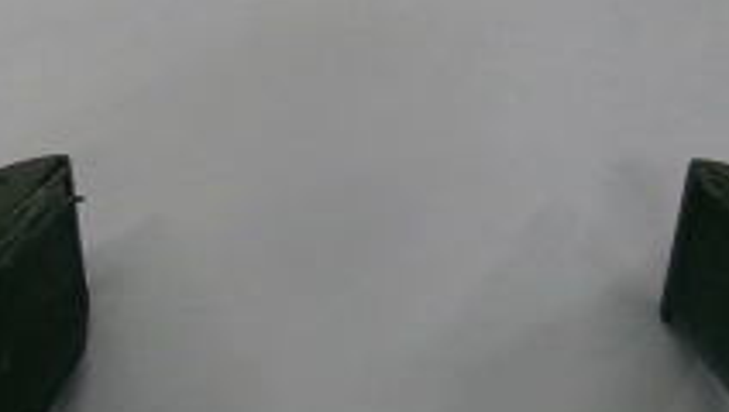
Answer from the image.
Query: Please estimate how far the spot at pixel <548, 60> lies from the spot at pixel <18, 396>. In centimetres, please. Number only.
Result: 9.6
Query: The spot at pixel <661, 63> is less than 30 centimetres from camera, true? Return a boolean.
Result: True
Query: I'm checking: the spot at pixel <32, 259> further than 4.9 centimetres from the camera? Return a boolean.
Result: True
